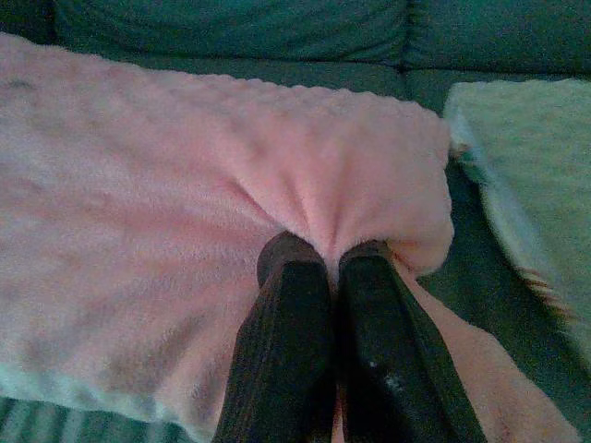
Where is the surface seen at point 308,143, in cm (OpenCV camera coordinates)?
(0.4, -2.3, 11.3)

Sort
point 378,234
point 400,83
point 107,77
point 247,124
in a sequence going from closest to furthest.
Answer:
point 378,234 < point 247,124 < point 107,77 < point 400,83

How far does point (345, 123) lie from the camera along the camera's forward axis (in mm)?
132

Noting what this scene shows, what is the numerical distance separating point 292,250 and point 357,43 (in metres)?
0.473

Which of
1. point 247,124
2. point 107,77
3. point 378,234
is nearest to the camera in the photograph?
point 378,234

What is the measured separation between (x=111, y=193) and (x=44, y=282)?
0.033m

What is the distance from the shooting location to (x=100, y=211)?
0.116 meters

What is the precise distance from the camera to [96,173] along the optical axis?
0.125 meters

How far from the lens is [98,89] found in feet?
0.550

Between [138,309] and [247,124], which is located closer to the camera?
[138,309]

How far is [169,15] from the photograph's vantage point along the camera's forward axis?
46.9 cm

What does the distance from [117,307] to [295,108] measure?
0.307 ft

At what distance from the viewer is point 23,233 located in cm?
11.3

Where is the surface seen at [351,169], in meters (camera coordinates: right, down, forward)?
(0.016, -0.014, 0.104)

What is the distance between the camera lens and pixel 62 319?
93mm

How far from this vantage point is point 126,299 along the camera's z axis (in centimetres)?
9.7

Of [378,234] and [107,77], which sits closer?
[378,234]

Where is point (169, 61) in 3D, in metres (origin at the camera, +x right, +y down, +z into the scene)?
(-0.162, -0.200, 0.470)

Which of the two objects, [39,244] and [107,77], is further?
[107,77]

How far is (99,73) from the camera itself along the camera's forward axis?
0.586ft

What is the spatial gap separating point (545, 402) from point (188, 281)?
93 mm

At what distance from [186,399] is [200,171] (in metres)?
0.066

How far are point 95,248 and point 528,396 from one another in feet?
0.396
